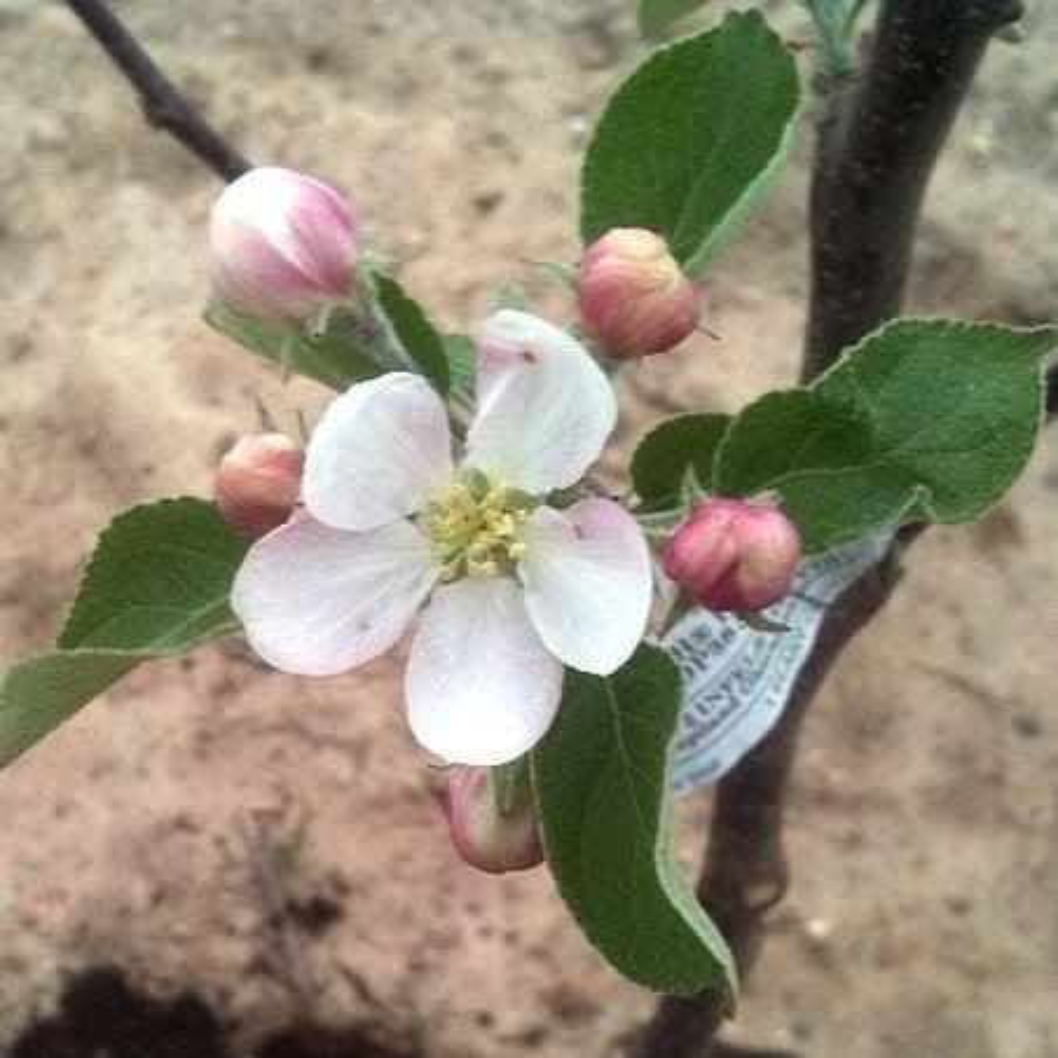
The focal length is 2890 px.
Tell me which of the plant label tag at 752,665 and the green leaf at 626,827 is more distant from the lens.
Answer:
the plant label tag
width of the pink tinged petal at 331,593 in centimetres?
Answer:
about 1.5 cm
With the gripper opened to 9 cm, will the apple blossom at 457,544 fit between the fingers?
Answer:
yes
